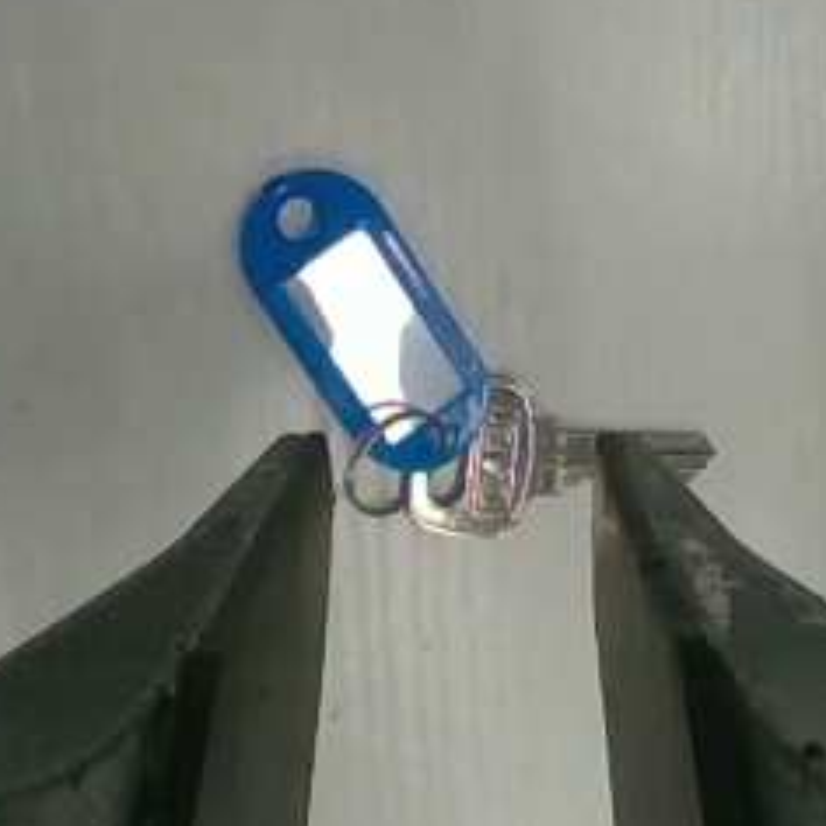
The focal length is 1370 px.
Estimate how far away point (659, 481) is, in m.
0.125
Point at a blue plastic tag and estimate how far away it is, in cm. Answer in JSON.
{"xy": [327, 260], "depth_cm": 19.9}
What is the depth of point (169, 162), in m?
0.189
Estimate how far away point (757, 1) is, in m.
0.222
